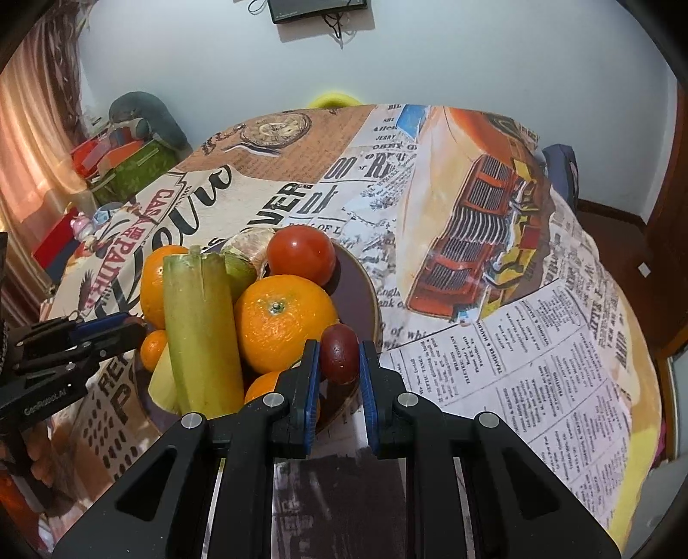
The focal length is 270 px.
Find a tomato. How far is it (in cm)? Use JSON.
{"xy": [302, 251], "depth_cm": 17.2}
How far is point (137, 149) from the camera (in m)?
1.008
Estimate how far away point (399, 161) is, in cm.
30.5
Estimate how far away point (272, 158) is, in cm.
37.9
